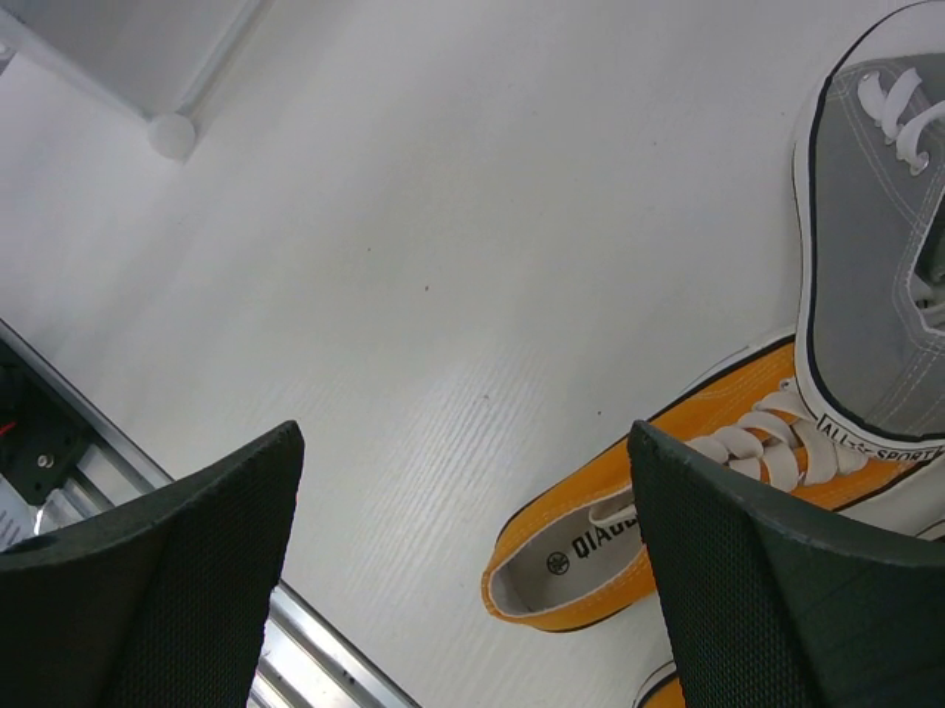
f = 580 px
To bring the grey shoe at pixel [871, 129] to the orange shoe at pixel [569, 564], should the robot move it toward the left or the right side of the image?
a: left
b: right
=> a: left
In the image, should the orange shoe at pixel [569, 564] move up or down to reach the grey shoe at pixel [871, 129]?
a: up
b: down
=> a: up
